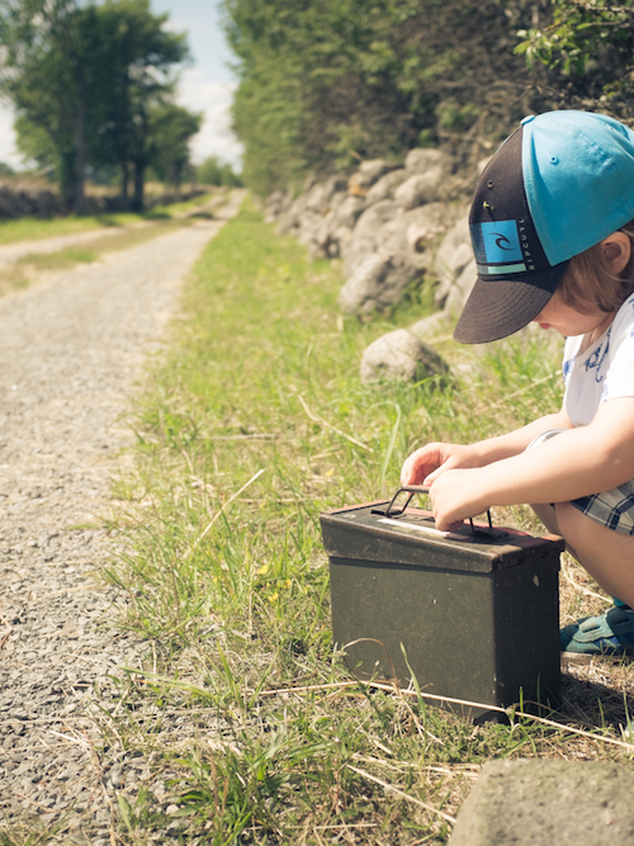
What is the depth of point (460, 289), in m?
4.68
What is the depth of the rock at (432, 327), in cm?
458.8
